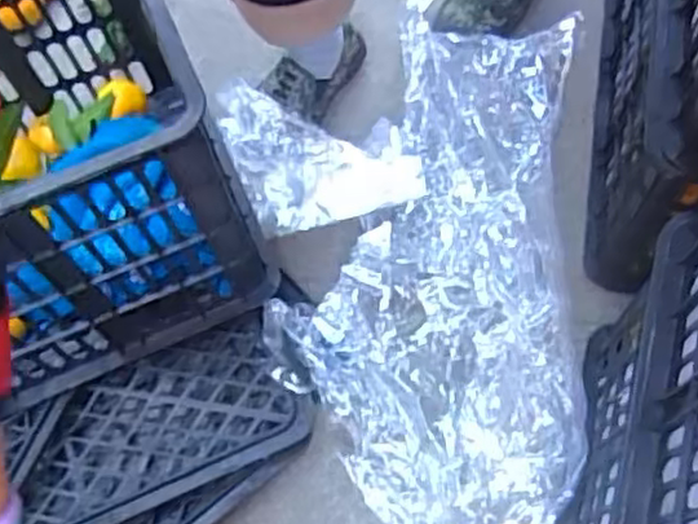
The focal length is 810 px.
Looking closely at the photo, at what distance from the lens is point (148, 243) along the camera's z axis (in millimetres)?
776

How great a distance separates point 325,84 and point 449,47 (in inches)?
6.40

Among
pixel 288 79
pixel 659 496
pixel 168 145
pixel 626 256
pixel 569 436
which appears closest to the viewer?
pixel 659 496

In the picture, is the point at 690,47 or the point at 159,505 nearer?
the point at 690,47

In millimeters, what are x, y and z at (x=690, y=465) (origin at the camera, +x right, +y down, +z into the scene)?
(219, 130, 504)

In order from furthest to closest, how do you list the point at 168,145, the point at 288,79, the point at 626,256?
the point at 288,79 > the point at 626,256 > the point at 168,145

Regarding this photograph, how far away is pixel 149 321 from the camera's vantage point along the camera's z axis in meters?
0.891

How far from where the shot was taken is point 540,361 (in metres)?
0.892

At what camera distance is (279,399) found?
89.3cm

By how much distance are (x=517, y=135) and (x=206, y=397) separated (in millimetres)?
484

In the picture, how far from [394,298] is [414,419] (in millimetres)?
137

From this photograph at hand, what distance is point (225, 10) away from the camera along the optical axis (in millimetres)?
1119

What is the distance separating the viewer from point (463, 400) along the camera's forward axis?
34.90 inches

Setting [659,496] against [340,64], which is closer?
[659,496]

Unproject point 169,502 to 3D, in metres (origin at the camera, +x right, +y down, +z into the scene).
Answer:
(-0.192, 0.259, 0.882)

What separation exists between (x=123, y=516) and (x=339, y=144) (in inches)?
18.72

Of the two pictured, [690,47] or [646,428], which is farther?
[690,47]

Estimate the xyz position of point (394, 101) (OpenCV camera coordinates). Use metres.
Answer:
(0.062, -0.212, 1.087)

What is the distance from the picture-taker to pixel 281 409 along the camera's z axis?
88.8 cm

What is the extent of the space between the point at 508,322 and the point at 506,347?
30mm

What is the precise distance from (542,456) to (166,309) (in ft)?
1.398

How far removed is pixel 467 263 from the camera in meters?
0.953

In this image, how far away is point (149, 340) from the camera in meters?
0.901
